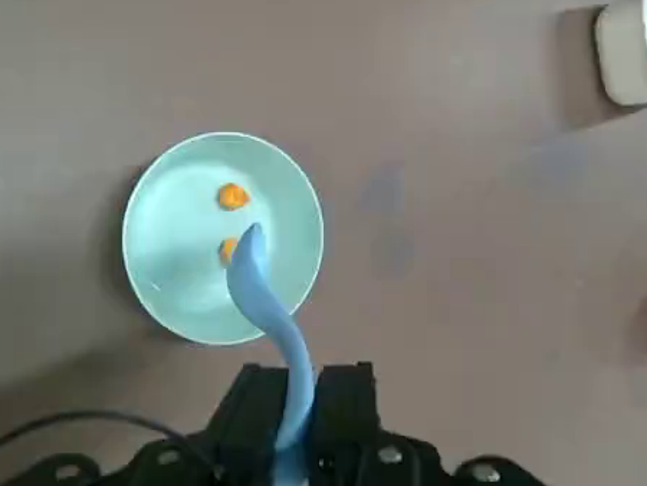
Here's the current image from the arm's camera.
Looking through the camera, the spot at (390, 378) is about 43.9cm away.
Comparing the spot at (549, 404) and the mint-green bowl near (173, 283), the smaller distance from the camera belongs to the mint-green bowl near (173, 283).
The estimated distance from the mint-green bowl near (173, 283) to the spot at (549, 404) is 39.8cm.
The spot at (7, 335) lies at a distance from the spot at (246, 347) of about 13.9cm.
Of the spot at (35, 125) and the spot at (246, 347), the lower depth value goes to the spot at (35, 125).
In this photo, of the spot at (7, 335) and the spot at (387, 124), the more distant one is the spot at (387, 124).
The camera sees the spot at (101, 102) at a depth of 31.8cm.
